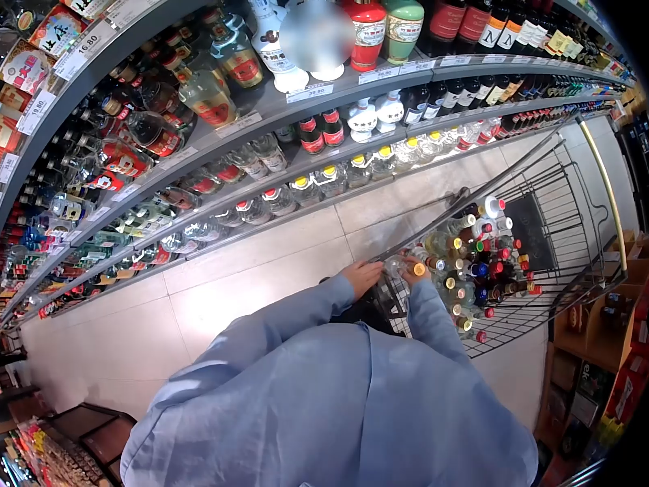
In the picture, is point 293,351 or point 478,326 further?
point 478,326

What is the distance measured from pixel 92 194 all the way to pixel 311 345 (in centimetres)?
76.7

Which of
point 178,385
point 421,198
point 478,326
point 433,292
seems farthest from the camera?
point 421,198

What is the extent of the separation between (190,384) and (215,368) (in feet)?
0.111

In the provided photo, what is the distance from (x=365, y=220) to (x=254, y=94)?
3.014 feet

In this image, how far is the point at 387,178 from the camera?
3.718 ft

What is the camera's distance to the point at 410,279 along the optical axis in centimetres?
59.6

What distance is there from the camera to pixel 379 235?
1.260 meters

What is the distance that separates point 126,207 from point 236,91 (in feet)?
1.499

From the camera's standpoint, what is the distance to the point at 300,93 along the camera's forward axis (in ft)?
1.407

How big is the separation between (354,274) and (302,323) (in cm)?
20.6

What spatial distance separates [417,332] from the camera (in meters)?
0.499

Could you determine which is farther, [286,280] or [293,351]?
[286,280]

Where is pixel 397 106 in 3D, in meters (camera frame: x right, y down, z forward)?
(0.230, -0.402, 0.642)

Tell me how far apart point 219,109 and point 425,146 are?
92.7cm

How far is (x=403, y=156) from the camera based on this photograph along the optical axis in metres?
1.002

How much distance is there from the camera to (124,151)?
0.393 m

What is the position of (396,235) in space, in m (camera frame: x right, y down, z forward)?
(0.379, -0.041, 1.271)

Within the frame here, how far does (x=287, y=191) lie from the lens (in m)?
1.079

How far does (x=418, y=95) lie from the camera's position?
0.611m

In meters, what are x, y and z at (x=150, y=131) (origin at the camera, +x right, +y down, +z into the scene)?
(-0.359, -0.240, 0.391)

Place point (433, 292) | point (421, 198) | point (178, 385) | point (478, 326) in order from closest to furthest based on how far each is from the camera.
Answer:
point (178, 385) < point (433, 292) < point (478, 326) < point (421, 198)

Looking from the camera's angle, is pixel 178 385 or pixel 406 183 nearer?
pixel 178 385
